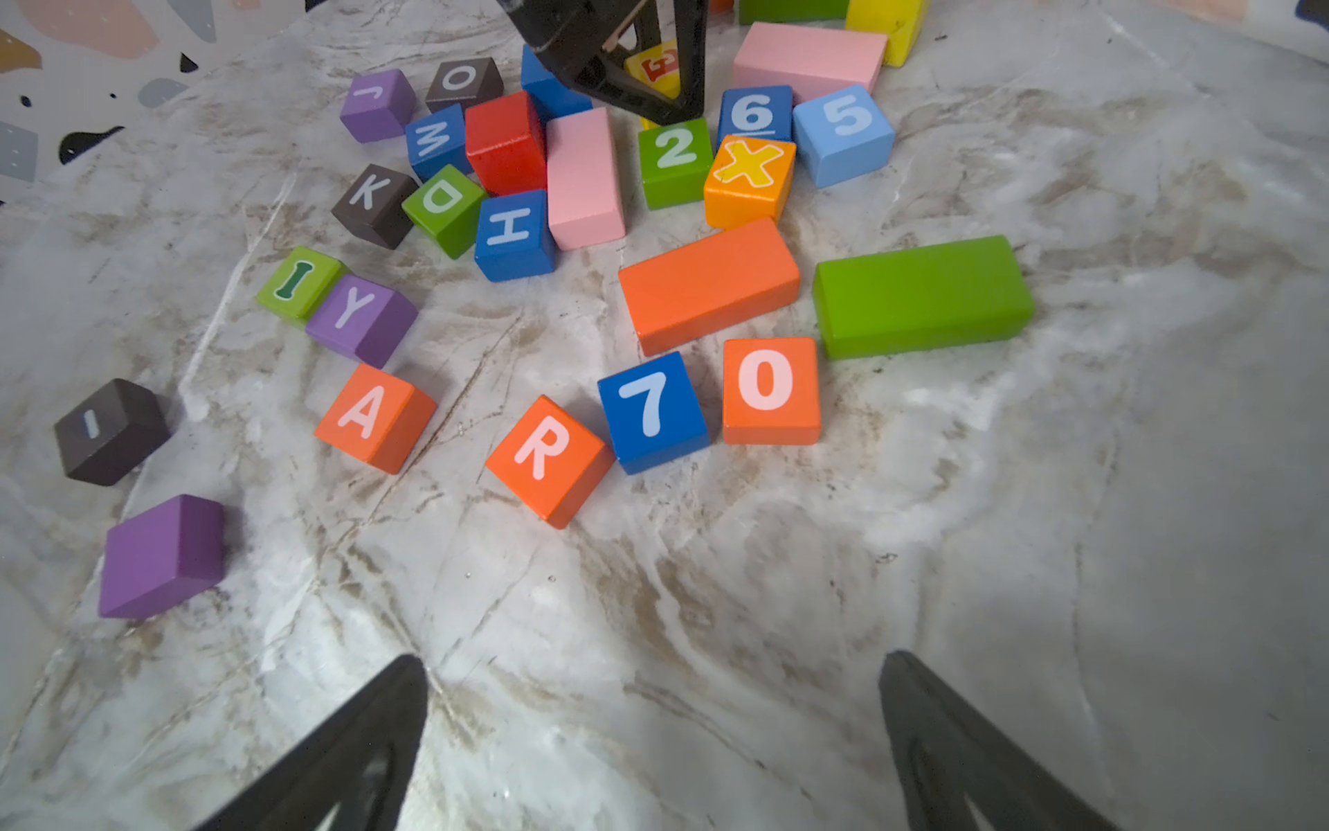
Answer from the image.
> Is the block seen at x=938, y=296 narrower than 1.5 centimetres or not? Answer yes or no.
No.
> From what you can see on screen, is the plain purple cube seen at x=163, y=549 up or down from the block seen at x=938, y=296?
Down.
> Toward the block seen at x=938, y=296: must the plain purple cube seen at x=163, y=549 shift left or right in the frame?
Right.
